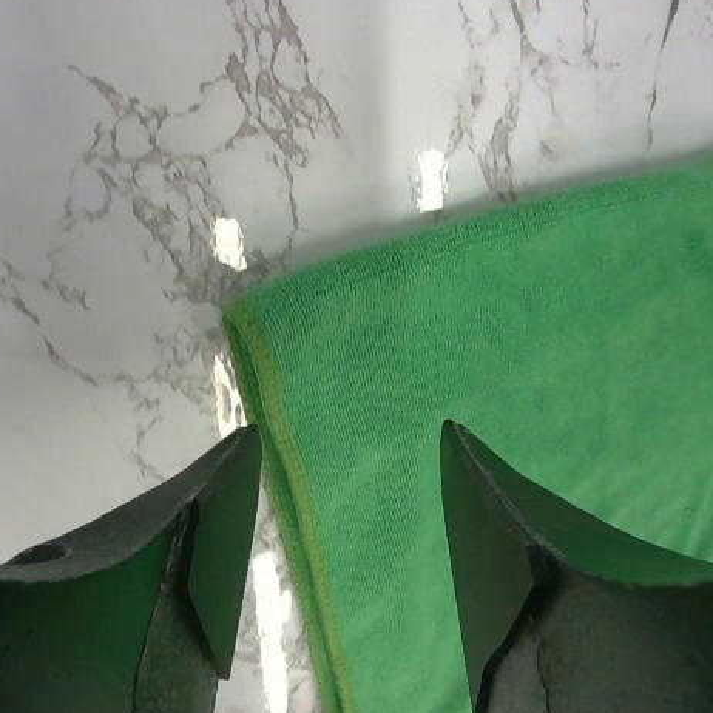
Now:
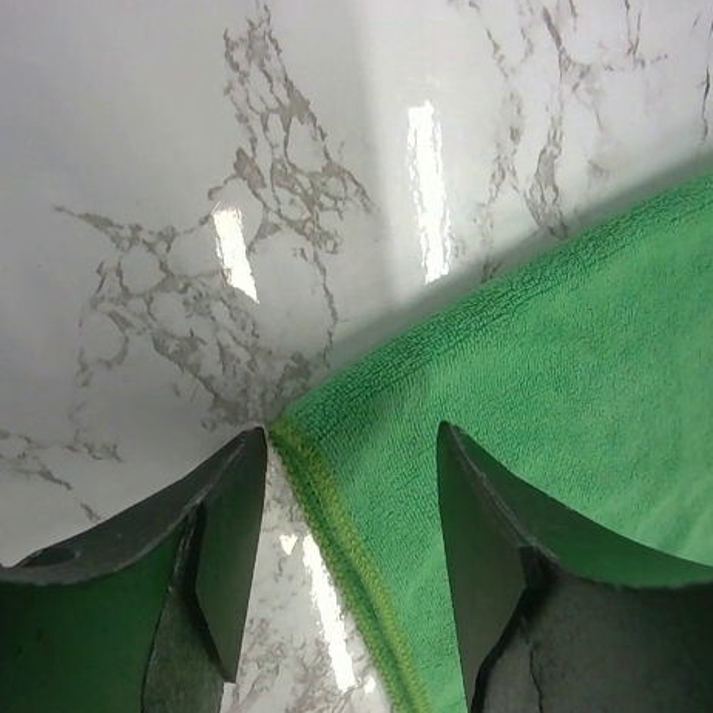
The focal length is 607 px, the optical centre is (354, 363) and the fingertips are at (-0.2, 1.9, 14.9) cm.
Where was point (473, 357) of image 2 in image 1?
[413, 283]
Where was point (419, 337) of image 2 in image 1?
[367, 253]
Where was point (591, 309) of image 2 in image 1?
[529, 272]
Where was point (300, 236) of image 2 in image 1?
[274, 144]
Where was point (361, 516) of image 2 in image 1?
[295, 412]
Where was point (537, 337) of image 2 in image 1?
[475, 283]
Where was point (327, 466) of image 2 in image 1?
[269, 346]
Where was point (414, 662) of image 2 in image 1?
[328, 581]
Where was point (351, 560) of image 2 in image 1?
[280, 453]
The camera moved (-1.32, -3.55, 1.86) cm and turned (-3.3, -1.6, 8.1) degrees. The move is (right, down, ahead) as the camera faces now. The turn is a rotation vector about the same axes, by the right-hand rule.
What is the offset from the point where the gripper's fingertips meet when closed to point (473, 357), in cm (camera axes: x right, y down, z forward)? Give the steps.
In image 1: (413, 283)
Lens distortion: small
With the camera's turn undone = (413, 283) rotated by (3.3, 1.6, -8.1) degrees = (416, 238)
Shift in y = 238 - 357 = -119 px
Pixels from centre = 238 - 363 = -125 px
Depth = (focal length * move down - pixels from centre * move ahead) / shift = (607 * (-3.55) - (-125) * 1.86) / (-119) = (-2154.85 - (-232.5)) / (-119) = -1922.35 / (-119) = 16.2 cm
Right of the camera = (x - centre x) * depth / focal length = (473 - 354) * 16.2 / 607 = 3.2 cm
Down from the camera = (y - centre y) * depth / focal length = (357 - 363) * 16.2 / 607 = -0.2 cm
Offset = (right, down, depth) - fingertips = (3.2, -0.2, 16.2) - (-0.2, 1.9, 14.9) = (3.4, -2.1, 1.3) cm
Between the fingers? no
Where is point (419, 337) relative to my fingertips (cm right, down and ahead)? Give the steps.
In image 1: (367, 253)
Lens distortion: small
With the camera's turn undone = (367, 253) rotated by (3.3, 1.6, -8.1) degrees = (366, 215)
Shift in y = 215 - 337 = -122 px
Pixels from centre = 215 - 363 = -148 px
Depth = (focal length * move down - pixels from centre * move ahead) / shift = (607 * (-3.55) - (-148) * 1.86) / (-122) = (-2154.85 - (-275.28)) / (-122) = -1879.57 / (-122) = 15.4 cm
Right of the camera = (x - centre x) * depth / focal length = (419 - 354) * 15.4 / 607 = 1.6 cm
Down from the camera = (y - centre y) * depth / focal length = (337 - 363) * 15.4 / 607 = -0.7 cm
Offset = (right, down, depth) - fingertips = (1.6, -0.7, 15.4) - (-0.2, 1.9, 14.9) = (1.8, -2.6, 0.5) cm
Between the fingers? no
